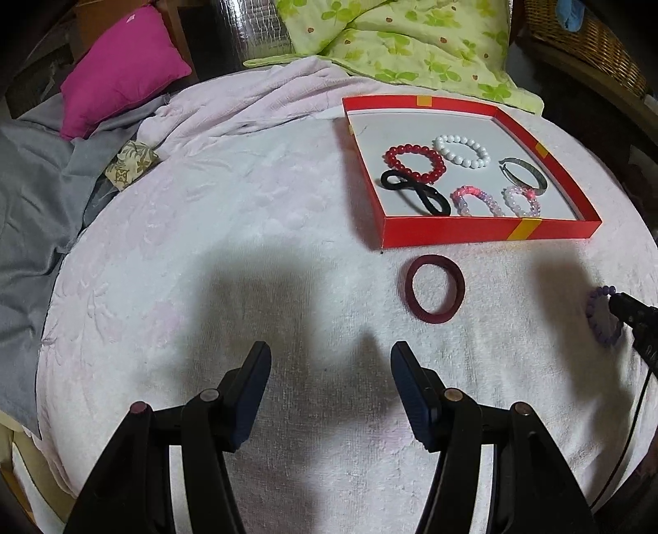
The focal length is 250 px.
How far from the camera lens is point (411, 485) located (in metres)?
0.10

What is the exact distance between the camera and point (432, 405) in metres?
0.07

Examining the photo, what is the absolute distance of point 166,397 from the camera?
0.14 metres

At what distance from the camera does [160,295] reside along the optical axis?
7.30 inches

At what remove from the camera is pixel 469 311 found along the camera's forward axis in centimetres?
15.3

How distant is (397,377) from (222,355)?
0.370 feet

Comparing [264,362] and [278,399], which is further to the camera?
[278,399]

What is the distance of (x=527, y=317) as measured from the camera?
142 millimetres

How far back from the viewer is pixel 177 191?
26.9 centimetres

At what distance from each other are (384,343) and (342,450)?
0.230 ft

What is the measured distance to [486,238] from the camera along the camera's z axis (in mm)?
172

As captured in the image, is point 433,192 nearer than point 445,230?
No

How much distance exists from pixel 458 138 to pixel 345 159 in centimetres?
14.4

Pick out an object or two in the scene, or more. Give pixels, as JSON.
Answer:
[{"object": "maroon ring", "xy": [435, 288]}]

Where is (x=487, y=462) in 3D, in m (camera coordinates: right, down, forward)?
(0.096, 0.110, 0.101)

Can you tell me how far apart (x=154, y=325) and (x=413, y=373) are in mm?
195

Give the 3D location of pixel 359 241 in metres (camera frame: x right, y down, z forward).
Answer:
(0.024, -0.032, 0.193)

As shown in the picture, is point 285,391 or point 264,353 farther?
point 285,391
